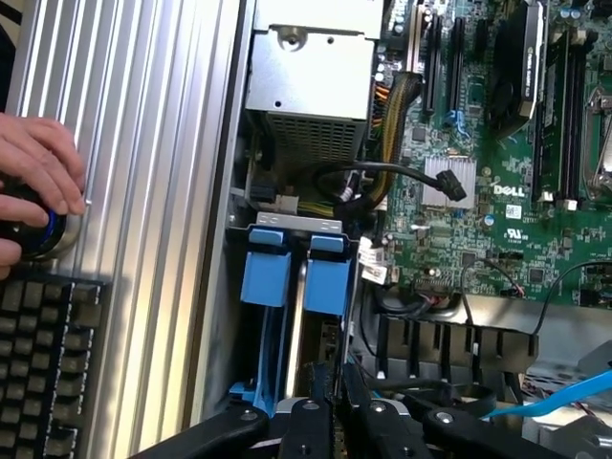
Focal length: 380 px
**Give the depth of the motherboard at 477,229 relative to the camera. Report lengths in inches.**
Close to 12.9 in.

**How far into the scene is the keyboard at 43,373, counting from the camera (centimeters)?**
I'd estimate 31.9 cm.

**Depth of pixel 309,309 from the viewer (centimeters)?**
Close to 19.2 cm.

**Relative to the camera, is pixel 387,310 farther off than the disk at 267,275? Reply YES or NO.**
YES.

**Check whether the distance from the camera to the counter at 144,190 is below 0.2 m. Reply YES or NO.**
NO.

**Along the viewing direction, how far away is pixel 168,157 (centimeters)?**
About 37.1 cm from the camera.

